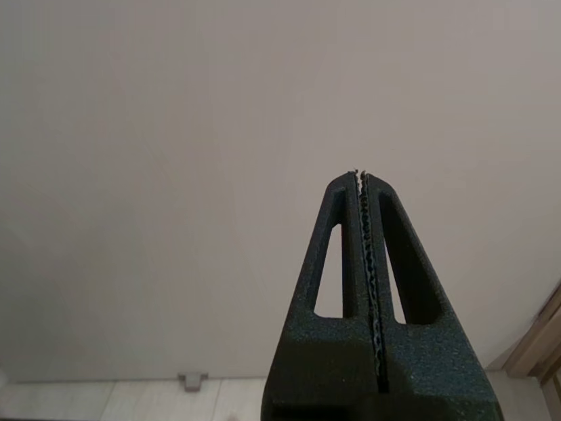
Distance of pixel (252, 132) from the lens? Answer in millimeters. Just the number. 504
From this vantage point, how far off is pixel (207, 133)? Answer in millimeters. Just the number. 503
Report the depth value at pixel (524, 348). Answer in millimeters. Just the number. 774
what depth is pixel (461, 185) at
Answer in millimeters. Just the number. 543
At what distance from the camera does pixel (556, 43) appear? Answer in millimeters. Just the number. 416
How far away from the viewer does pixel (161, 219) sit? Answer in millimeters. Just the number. 584
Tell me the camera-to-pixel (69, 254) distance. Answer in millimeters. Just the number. 623
